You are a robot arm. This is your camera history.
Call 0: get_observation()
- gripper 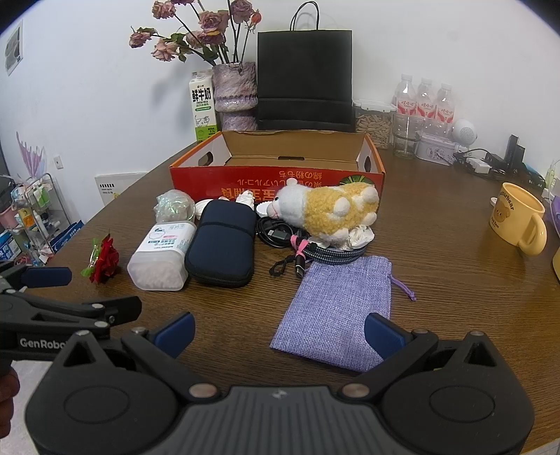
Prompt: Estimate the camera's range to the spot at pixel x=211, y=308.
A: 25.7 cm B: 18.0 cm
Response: A

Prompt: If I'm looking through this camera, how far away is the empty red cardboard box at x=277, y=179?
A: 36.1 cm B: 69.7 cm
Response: A

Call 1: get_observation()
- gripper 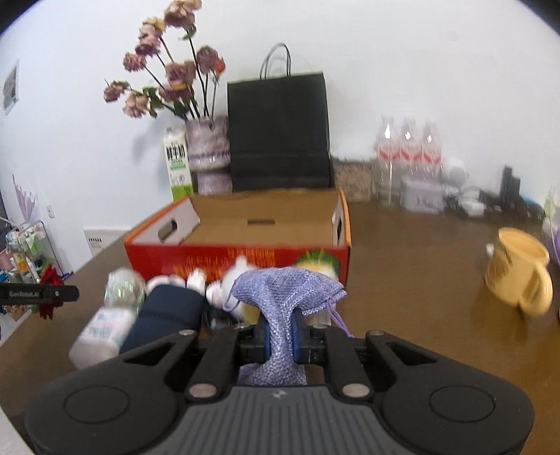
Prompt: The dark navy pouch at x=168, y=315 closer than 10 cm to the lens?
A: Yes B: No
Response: B

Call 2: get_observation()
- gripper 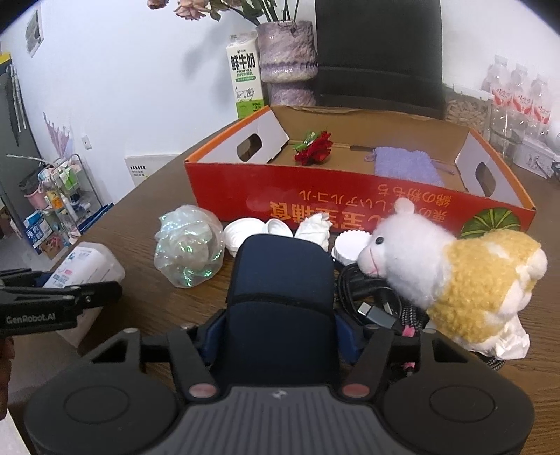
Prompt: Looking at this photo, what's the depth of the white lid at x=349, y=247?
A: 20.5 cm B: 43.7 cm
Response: A

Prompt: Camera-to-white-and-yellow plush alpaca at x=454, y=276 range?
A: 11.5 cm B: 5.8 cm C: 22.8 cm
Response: A

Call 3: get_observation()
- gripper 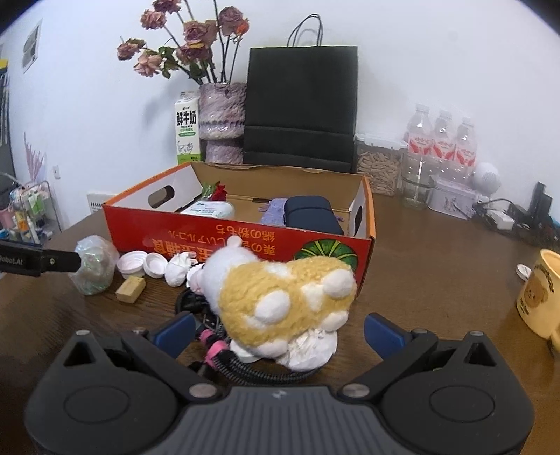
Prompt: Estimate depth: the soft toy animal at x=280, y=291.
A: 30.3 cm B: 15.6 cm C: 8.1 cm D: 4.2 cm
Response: B

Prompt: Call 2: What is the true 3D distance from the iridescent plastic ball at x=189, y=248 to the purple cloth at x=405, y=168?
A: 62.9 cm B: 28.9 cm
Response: B

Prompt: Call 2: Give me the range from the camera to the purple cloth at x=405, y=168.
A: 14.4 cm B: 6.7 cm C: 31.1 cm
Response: C

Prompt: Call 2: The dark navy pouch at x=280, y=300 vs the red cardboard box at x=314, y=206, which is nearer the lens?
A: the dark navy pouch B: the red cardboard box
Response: A

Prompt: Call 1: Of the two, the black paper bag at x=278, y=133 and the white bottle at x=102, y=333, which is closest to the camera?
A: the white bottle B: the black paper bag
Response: A

